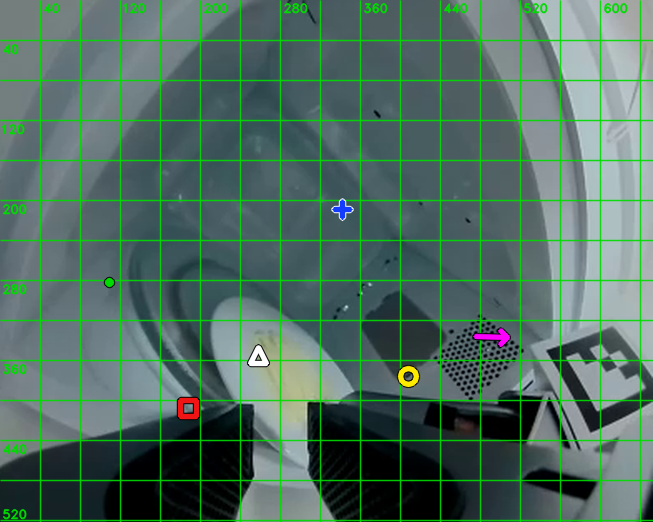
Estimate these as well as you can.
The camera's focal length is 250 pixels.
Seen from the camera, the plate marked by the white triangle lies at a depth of 15.7 centimeters.
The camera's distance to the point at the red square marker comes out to 10.5 centimeters.
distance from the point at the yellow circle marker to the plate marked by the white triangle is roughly 17.2 centimeters
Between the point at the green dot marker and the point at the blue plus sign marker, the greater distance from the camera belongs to the point at the blue plus sign marker.
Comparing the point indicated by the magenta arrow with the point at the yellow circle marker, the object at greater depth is the point at the yellow circle marker.
